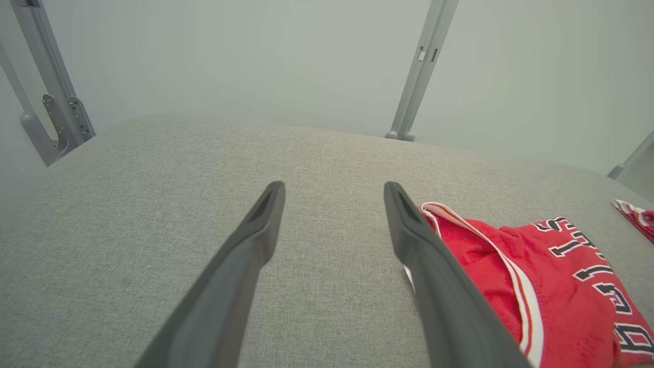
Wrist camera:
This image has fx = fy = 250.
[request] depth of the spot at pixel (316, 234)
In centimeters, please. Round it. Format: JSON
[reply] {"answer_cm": 25}
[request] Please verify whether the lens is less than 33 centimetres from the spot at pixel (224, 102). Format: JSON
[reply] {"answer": false}
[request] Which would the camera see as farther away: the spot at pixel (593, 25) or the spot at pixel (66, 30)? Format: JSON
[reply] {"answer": "spot at pixel (593, 25)"}
